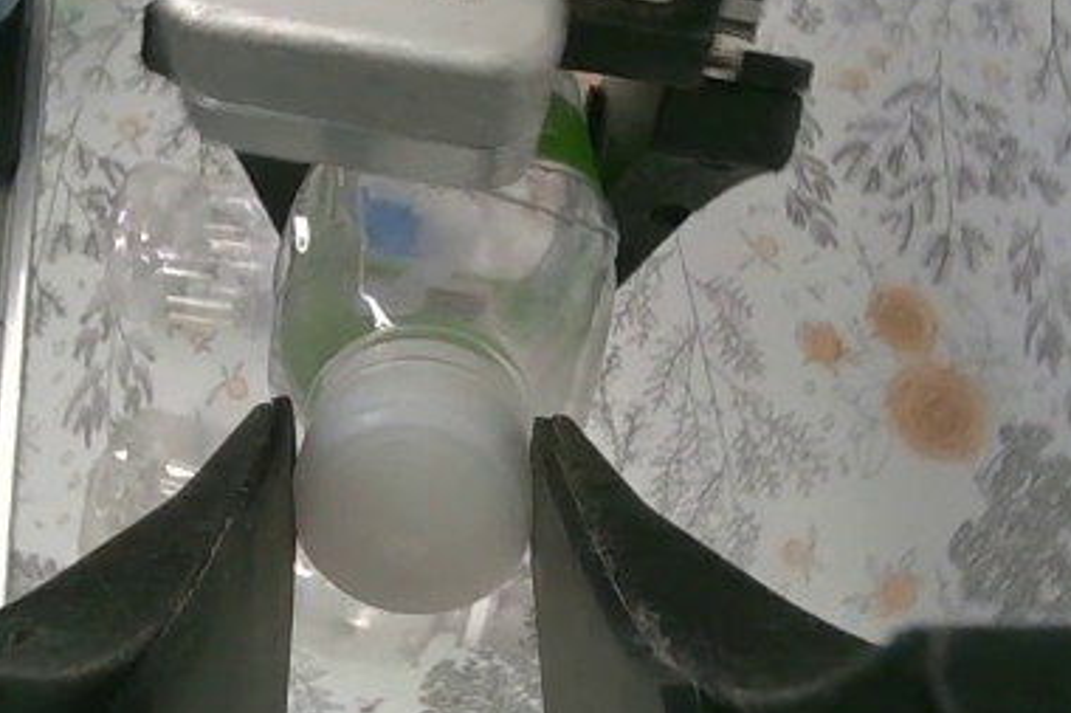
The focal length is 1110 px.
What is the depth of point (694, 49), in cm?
11.4
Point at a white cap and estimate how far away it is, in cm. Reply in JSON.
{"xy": [412, 466], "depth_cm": 14.1}
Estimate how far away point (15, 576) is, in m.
0.430
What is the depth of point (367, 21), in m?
0.109
